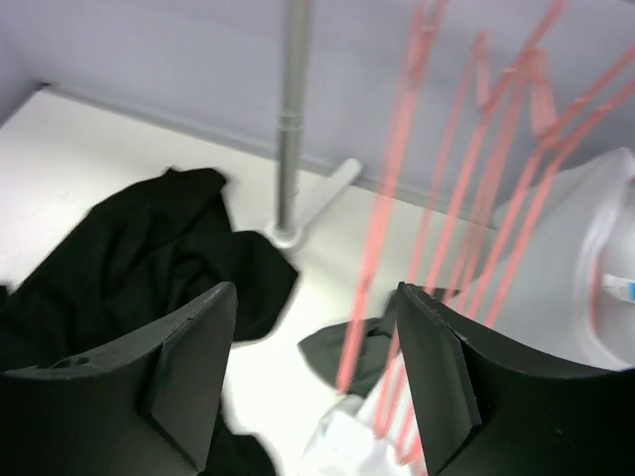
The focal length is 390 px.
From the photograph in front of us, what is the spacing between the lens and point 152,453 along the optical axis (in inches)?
3.04

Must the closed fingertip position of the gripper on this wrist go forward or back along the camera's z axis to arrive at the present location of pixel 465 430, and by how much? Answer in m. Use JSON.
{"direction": "back", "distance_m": 0.070}

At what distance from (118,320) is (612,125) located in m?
0.64

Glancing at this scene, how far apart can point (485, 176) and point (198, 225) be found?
0.44 m

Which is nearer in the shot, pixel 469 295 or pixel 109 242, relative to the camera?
pixel 469 295

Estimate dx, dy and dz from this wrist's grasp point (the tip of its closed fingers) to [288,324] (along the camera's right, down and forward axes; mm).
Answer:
(-36, 102, 395)

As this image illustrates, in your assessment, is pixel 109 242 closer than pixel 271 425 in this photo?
No

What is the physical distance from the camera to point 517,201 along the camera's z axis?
1.662 ft

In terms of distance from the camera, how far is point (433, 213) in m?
0.65

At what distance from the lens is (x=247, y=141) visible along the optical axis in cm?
70.6

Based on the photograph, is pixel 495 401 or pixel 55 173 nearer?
pixel 495 401

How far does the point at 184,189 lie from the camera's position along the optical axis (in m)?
0.61

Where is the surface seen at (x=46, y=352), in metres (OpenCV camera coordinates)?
(-0.348, 0.151, 0.502)

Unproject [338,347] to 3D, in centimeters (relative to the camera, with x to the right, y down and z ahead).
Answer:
(3.2, 14.4, 50.7)

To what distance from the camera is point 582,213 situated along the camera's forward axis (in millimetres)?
363

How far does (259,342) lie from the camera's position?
53.1cm

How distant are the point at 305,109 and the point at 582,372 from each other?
0.59 meters

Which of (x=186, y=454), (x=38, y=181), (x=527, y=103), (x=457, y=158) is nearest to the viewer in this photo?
(x=186, y=454)

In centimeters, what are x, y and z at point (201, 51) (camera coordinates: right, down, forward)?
(-16.5, -27.3, 57.1)

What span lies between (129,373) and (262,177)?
61.5 centimetres

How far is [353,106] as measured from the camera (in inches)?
22.35

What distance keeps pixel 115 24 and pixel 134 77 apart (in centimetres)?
9.9

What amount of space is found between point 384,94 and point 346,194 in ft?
0.59

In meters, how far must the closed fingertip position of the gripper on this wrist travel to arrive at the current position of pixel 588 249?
0.30

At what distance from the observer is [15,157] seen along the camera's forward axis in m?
0.66

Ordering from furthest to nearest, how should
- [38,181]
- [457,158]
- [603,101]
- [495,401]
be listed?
[38,181], [457,158], [603,101], [495,401]

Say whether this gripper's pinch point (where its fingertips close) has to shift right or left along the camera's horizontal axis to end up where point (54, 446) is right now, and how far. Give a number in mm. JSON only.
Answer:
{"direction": "left", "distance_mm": 36}
